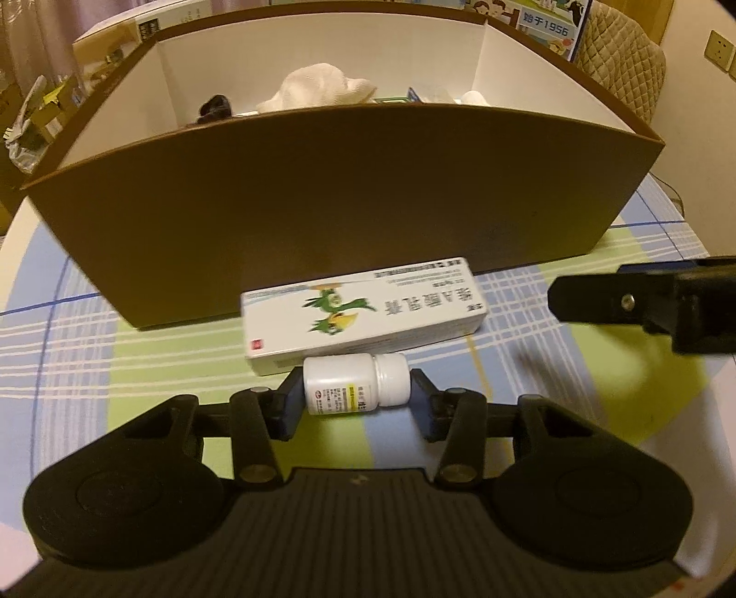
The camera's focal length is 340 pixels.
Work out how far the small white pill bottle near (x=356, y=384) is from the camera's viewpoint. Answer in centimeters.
about 14.1 centimetres
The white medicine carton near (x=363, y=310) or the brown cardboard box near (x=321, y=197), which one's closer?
the brown cardboard box
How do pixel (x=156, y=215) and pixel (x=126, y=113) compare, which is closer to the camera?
pixel (x=156, y=215)
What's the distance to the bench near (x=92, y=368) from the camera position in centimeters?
about 16.5 centimetres
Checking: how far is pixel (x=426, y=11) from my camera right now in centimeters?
about 25.4 centimetres
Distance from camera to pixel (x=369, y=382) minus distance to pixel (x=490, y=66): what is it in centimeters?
about -15.2 centimetres
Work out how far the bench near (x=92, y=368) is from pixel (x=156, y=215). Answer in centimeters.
about 12.7 centimetres
